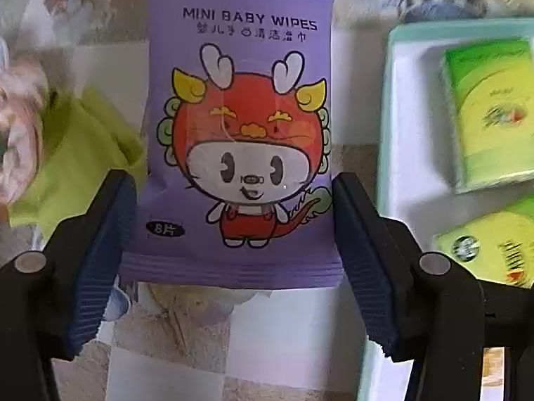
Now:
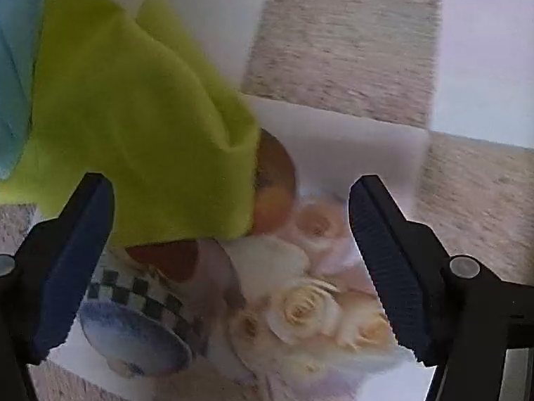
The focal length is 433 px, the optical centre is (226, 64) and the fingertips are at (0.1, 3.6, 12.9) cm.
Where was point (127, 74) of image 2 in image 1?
[76, 135]
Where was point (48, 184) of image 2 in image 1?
[42, 208]
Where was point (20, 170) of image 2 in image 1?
[24, 202]
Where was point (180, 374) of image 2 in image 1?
[125, 316]
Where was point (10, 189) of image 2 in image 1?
[19, 215]
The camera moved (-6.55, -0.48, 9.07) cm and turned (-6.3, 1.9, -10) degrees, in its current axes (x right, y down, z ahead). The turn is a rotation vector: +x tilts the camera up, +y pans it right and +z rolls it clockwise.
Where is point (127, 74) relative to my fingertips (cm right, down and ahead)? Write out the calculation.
In image 1: (76, 135)
Lens distortion: too large to triangulate
Depth ≈ 13.7 cm
Right of the camera = (x − centre x) × depth / focal length = (127 − 226) × 13.7 / 433 = -3.1 cm
Down from the camera = (y − centre y) × depth / focal length = (74 − 64) × 13.7 / 433 = 0.3 cm
From the fingertips = (right, down, depth) − fingertips = (-3.1, 0.3, 13.7) − (0.1, 3.6, 12.9) = (-3.2, -3.3, 0.8) cm
Would the fingertips close on that exact spot? no
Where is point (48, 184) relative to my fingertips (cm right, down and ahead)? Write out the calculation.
In image 1: (42, 208)
Lens distortion: too large to triangulate
Depth ≈ 14.5 cm
Right of the camera ≈ -6.6 cm
Down from the camera ≈ 4.4 cm
From the fingertips = (right, down, depth) − fingertips = (-6.6, 4.4, 14.5) − (0.1, 3.6, 12.9) = (-6.7, 0.8, 1.6) cm
Would the fingertips close on that exact spot? no
